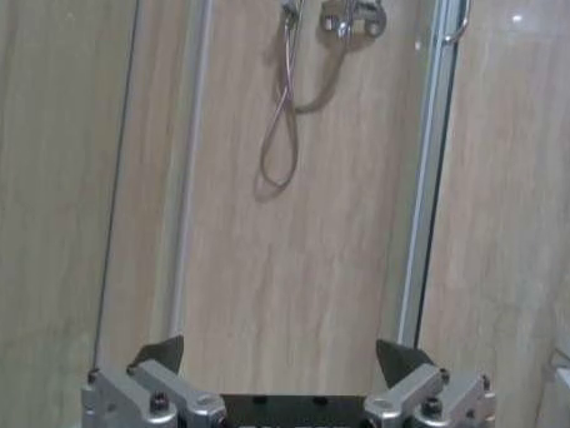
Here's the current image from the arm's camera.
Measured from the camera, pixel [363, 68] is 1.3 metres away.
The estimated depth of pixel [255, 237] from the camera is 1.4 metres.
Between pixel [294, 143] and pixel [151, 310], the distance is 0.7 metres.
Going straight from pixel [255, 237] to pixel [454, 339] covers 0.7 metres.
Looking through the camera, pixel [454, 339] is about 1.2 metres away.
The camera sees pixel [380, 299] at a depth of 1.3 metres.
